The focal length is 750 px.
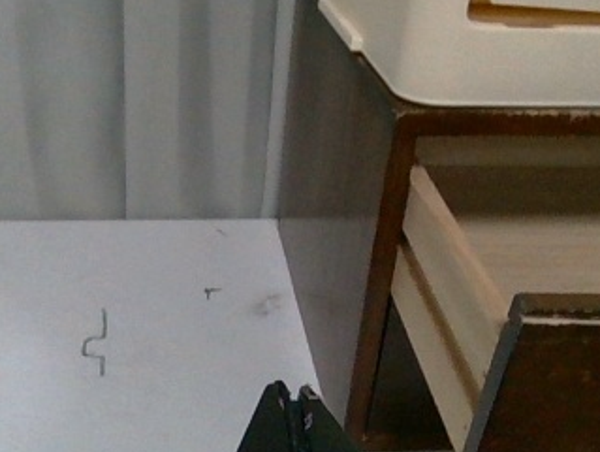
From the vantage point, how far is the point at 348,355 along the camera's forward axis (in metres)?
0.412

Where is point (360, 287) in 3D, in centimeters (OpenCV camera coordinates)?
(3.0, 3.1, 39.3)

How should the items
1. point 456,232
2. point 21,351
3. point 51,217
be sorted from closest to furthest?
point 456,232 < point 21,351 < point 51,217

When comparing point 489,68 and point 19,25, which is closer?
point 489,68

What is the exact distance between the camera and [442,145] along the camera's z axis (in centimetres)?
37.8

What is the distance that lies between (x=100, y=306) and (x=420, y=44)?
0.331m

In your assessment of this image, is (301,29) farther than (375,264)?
Yes

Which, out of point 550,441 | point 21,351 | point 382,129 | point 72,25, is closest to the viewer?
point 550,441

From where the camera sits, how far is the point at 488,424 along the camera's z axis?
264mm

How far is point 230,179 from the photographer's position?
0.665 meters

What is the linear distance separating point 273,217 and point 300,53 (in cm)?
18.0

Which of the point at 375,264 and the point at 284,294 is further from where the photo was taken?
the point at 284,294

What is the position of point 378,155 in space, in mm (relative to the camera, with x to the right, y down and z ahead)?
(37, -33, 364)

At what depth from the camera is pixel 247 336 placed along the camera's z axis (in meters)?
0.544

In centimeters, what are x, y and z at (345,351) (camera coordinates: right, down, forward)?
(2.4, 6.9, 42.2)

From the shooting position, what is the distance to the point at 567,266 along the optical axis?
407 mm

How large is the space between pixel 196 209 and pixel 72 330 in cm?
18.4

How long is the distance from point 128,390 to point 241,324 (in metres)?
0.105

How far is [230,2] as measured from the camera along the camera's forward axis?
581 millimetres

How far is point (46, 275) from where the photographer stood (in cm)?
58.6

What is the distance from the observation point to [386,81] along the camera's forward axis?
1.199 feet

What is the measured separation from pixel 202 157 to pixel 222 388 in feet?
0.753

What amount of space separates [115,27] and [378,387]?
0.351 meters
